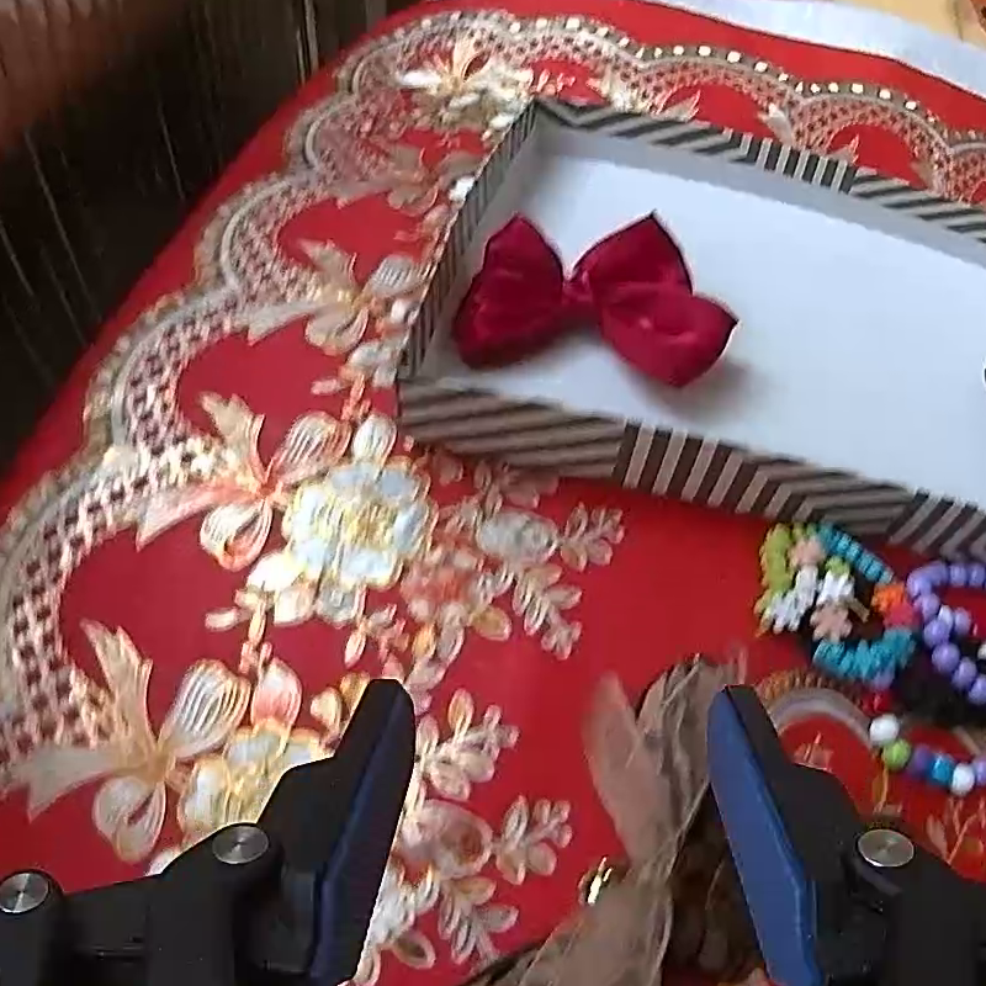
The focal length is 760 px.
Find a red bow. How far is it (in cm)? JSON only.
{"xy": [631, 282], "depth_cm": 29.8}
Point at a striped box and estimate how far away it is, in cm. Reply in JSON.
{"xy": [475, 422], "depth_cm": 25.4}
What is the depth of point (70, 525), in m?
0.245
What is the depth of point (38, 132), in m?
0.331
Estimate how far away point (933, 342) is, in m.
0.339
